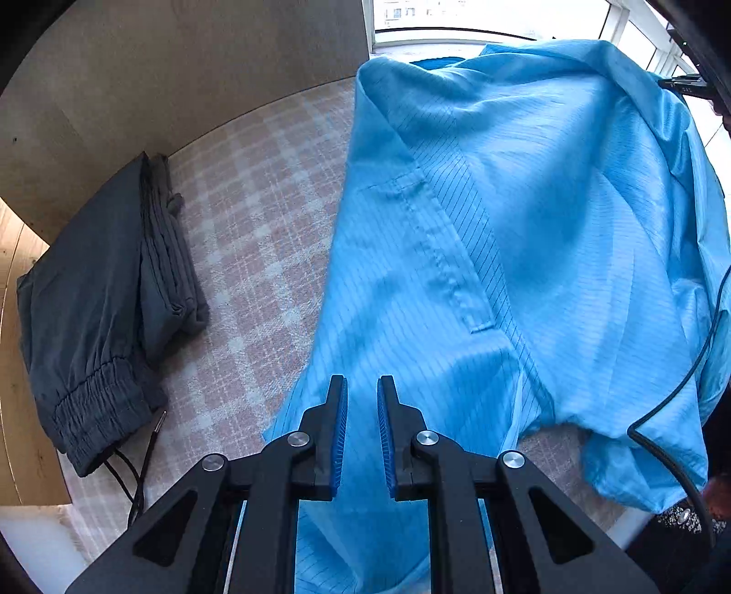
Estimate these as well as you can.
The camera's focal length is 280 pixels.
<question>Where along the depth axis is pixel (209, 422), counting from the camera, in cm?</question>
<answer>19.2 cm</answer>
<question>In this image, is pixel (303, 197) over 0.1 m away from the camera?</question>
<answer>Yep</answer>
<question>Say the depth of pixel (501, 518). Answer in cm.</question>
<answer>5.5 cm</answer>
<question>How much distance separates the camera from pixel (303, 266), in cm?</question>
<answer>22.7 cm</answer>
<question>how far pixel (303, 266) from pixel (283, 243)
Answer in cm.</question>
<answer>3.2 cm</answer>
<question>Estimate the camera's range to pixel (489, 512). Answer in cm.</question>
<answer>6.3 cm</answer>
